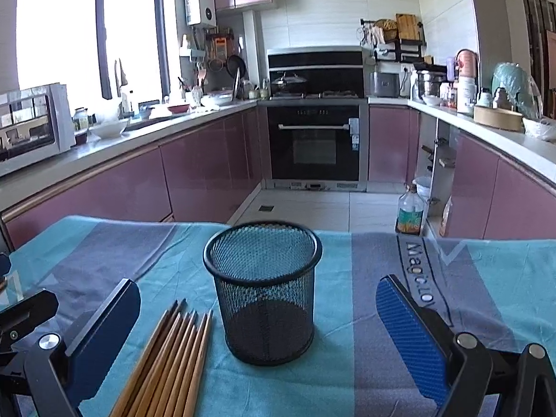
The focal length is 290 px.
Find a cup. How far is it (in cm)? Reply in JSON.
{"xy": [264, 290], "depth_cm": 18.3}
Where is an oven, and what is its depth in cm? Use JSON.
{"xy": [314, 143], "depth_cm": 233.5}
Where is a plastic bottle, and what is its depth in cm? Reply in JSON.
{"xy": [409, 211], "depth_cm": 156.8}
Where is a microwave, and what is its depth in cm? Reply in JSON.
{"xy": [23, 131], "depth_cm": 66.9}
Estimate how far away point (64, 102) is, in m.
0.817
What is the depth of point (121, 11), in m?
1.605
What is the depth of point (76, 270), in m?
0.354
